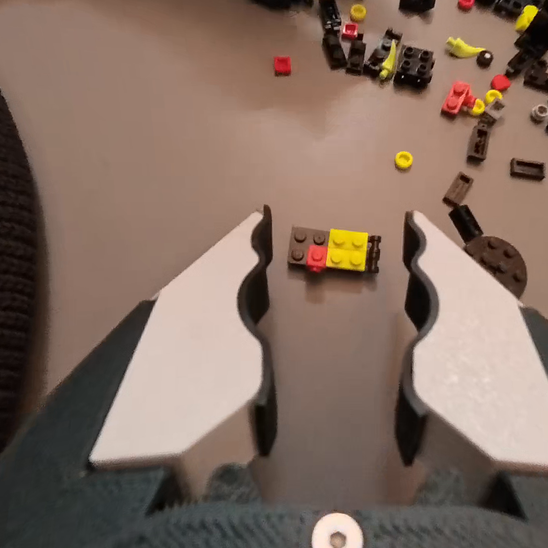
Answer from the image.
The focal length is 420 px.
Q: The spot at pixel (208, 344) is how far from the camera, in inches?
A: 3.4in
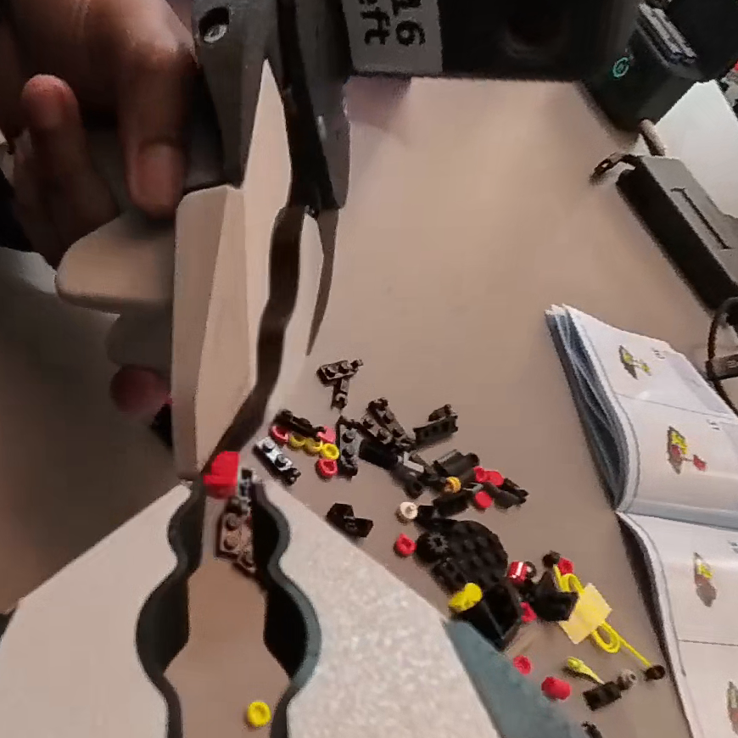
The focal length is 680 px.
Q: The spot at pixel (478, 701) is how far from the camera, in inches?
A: 3.1in
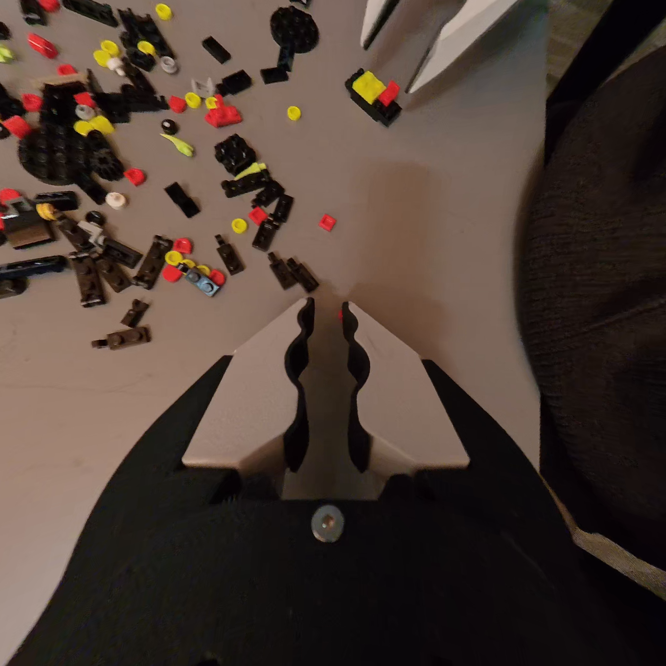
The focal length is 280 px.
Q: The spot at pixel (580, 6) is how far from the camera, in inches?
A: 54.7in
